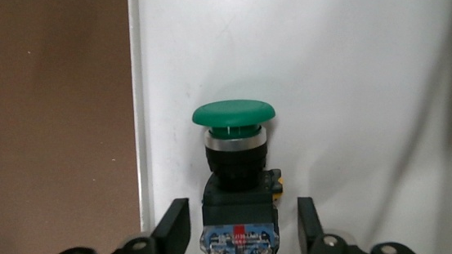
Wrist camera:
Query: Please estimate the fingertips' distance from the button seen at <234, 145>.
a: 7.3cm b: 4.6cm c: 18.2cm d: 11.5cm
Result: b
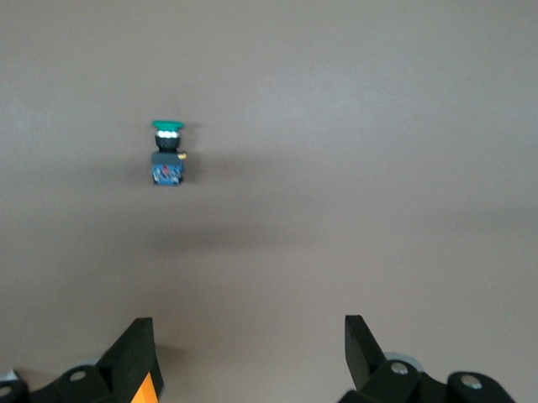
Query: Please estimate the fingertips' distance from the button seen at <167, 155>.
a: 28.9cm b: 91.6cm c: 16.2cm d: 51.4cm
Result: a
